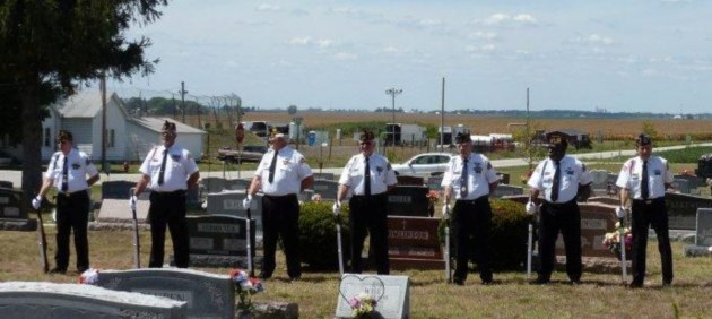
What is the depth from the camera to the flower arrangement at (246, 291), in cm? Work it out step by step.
Edges: (237, 268), (248, 312)
Real size across the line of sight ≈ 37.1 cm
Size in the image = √((248 − 237)² + (312 − 268)²) = 45 px
Focal length ≈ 1310 px
Depth = focal length × real size / size in the image = 1310 × 37.1 / 45 = 1080.0 cm
